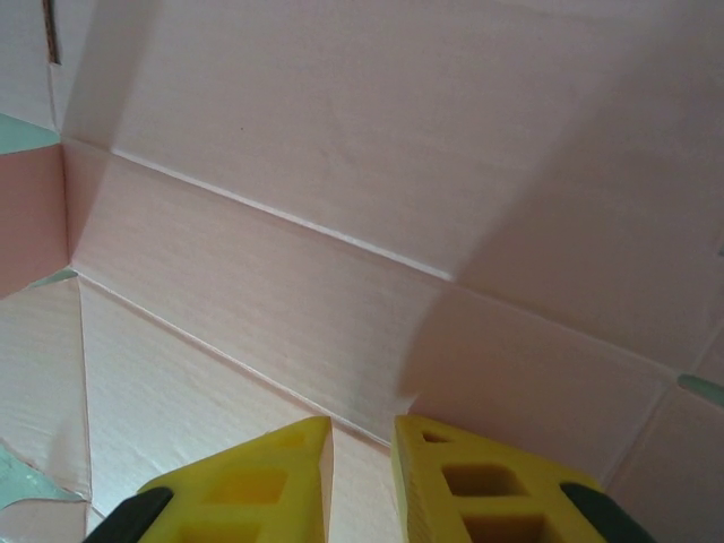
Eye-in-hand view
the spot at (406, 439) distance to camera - 3.1 in
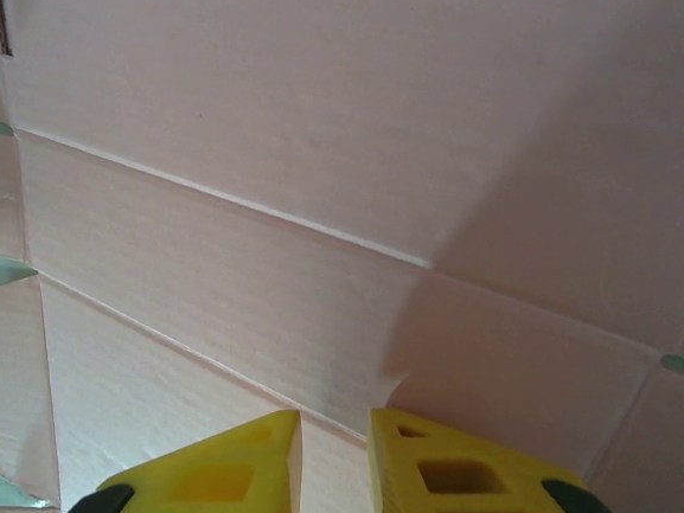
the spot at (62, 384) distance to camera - 5.7 in
